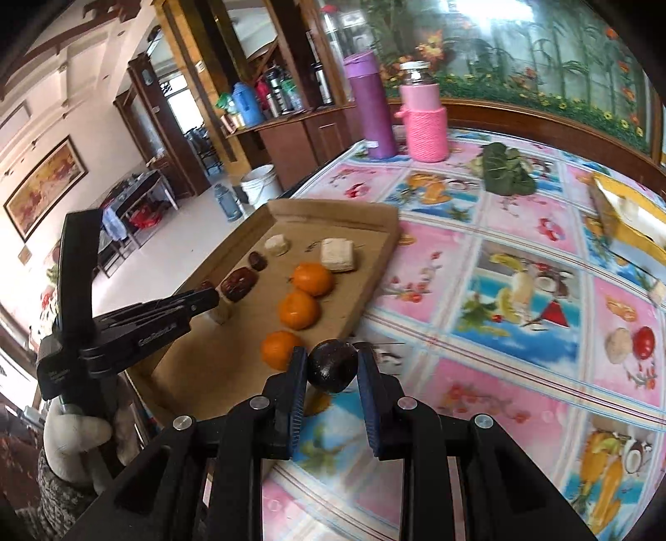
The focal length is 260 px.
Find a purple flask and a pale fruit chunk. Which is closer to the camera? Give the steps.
Purple flask: pixel (361, 68), depth ~ 31.5 cm
Pale fruit chunk: pixel (336, 250), depth ~ 24.6 cm
Compare the depths: 24.6 < 31.5
Closer to the camera: pale fruit chunk
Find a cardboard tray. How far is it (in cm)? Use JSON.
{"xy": [211, 368], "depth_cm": 22.5}
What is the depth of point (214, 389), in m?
0.209
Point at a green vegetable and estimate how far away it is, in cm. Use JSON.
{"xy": [505, 177], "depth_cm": 27.6}
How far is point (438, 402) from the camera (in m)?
0.157
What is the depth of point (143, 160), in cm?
342.7
